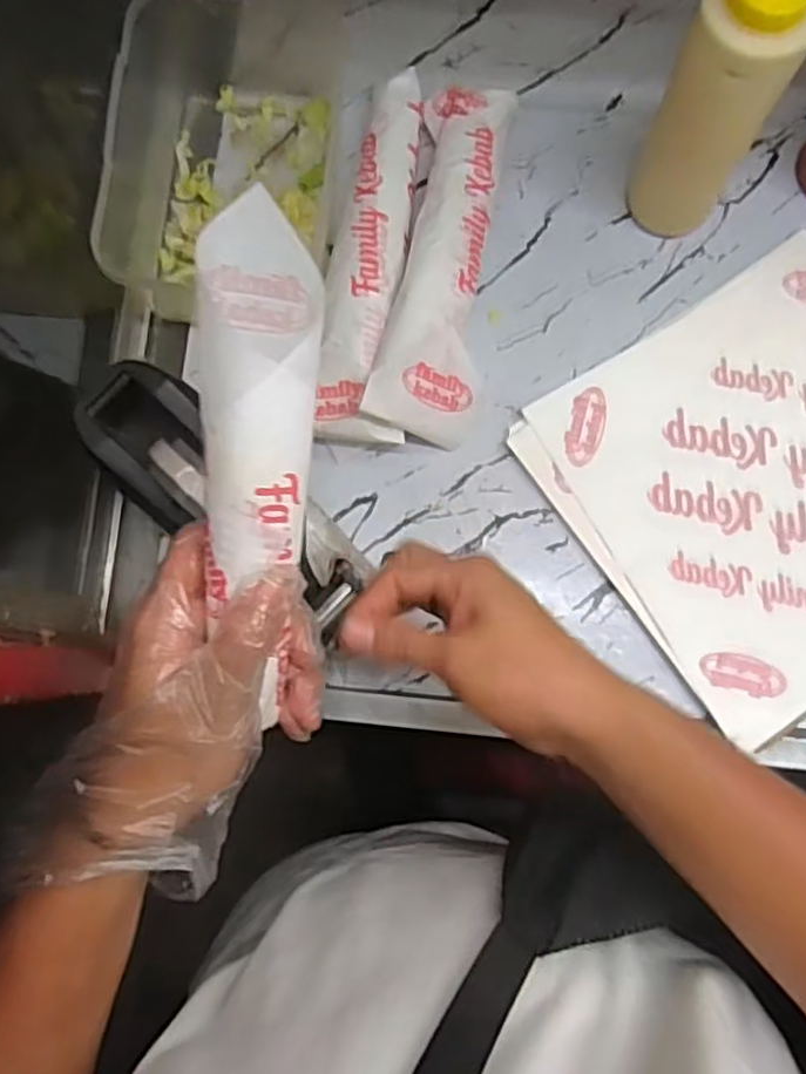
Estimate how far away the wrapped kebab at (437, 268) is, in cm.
53.4
